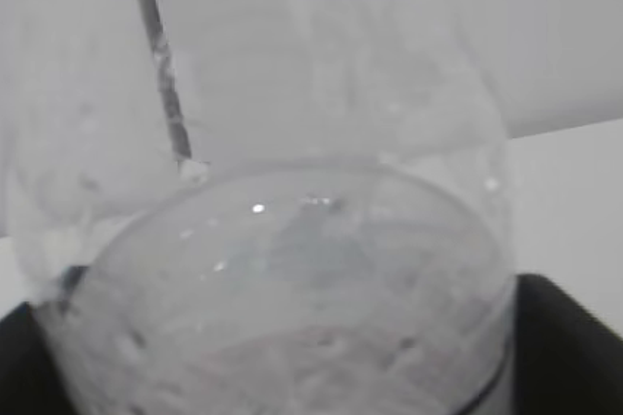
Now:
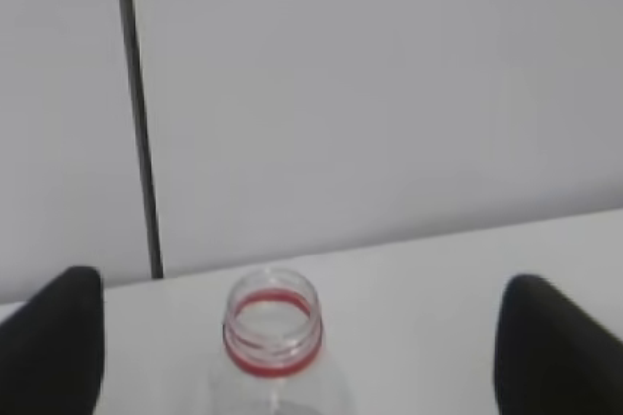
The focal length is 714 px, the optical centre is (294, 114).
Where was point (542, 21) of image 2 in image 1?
out of view
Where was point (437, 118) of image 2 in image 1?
out of view
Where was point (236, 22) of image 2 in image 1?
out of view
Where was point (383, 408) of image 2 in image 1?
hidden
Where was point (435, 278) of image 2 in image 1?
out of view
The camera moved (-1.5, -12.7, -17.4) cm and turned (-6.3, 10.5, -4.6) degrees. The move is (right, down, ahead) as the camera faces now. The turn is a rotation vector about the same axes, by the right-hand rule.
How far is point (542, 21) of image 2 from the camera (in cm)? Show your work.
Match in image 1: out of view, so can't triangulate
Depth by eye: about 49.2 cm
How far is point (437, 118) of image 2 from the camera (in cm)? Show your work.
Match in image 1: out of view, so can't triangulate
Depth by eye: about 51.6 cm
